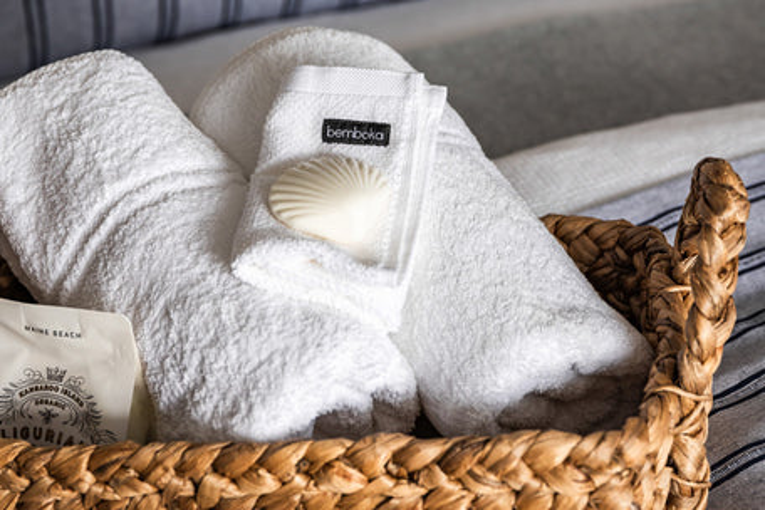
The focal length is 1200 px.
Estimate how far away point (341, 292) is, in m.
0.68
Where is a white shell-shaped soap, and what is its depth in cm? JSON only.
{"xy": [334, 203], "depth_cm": 67.4}
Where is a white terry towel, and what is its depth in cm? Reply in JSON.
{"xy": [467, 270], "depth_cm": 70.0}
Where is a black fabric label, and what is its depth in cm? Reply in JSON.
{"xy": [356, 133], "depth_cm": 72.7}
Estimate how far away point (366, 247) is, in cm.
68.1
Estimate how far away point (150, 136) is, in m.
0.75
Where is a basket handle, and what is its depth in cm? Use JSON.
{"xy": [710, 267], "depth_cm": 65.3}
